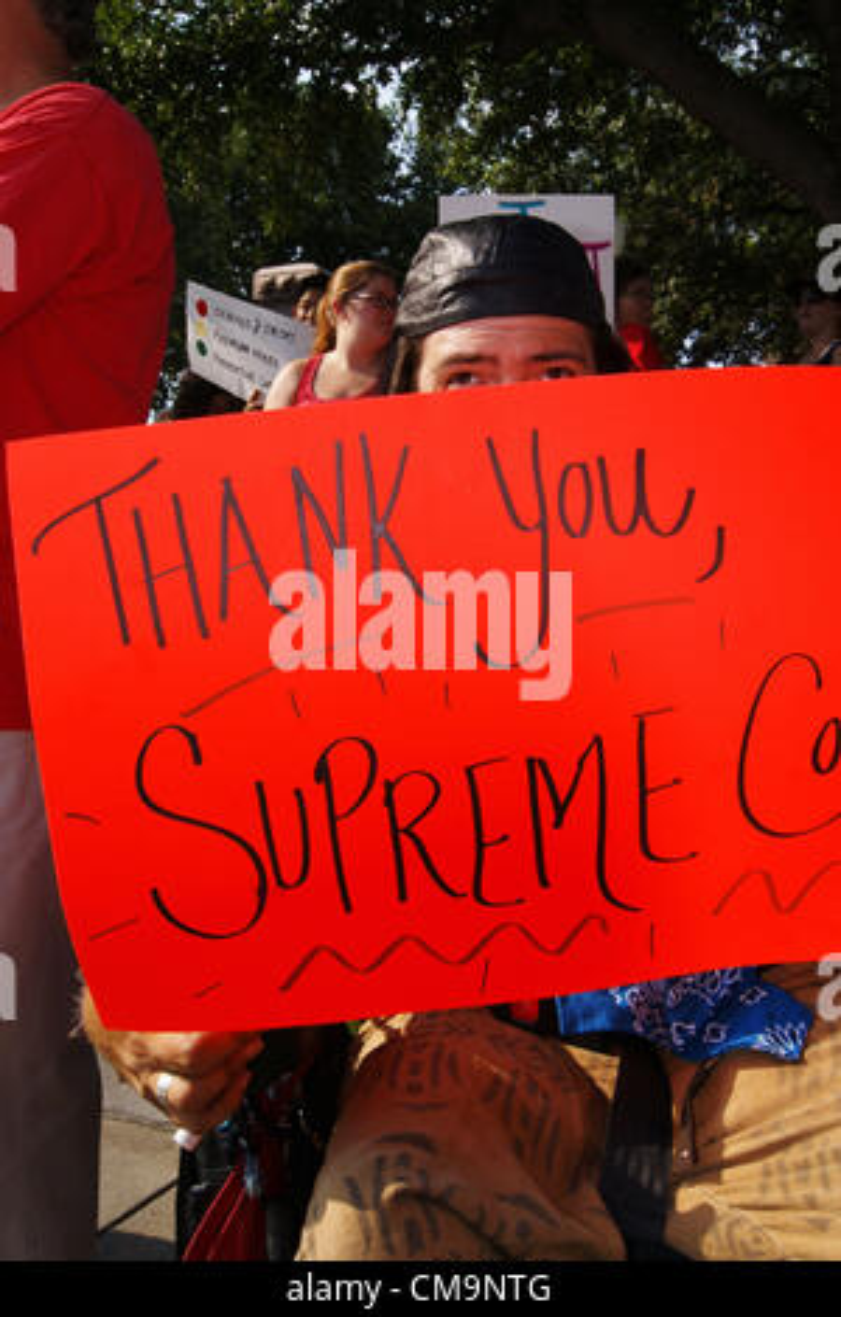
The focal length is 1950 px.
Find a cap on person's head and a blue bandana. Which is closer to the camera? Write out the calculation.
Cap on person's head: pixel (497, 276), depth ≈ 191.9 cm
Blue bandana: pixel (696, 1015), depth ≈ 168.3 cm
Comparison: 168.3 < 191.9
Closer to the camera: blue bandana
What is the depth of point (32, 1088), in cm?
192.9
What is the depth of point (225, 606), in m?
1.544
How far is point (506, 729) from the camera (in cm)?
155.4
